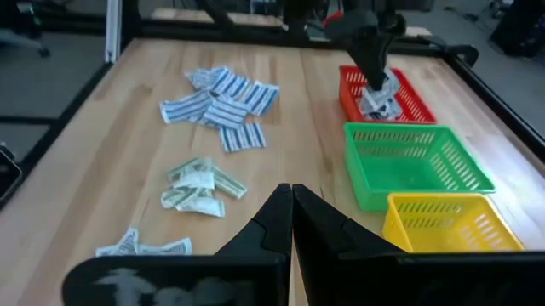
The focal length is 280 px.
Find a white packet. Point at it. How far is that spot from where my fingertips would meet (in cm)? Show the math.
Where the fingertips would meet: at (298, 197), depth ~ 10.9 cm
White packet: at (209, 206), depth ~ 31.7 cm
Forward = object depth - fingertip depth = 31.7 - 10.9 = 20.8 cm
Right of the fingertips ~ -8.2 cm
Down from the fingertips ~ 4.6 cm
Total distance = sqrt(forward**2 + right**2 + down**2) = sqrt(20.8**2 + (-8.2)**2 + 4.6**2) = 22.8 cm
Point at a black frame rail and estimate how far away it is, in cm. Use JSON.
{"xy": [69, 22], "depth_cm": 60.7}
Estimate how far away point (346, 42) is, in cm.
37.4
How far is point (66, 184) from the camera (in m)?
0.331
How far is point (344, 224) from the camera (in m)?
0.071
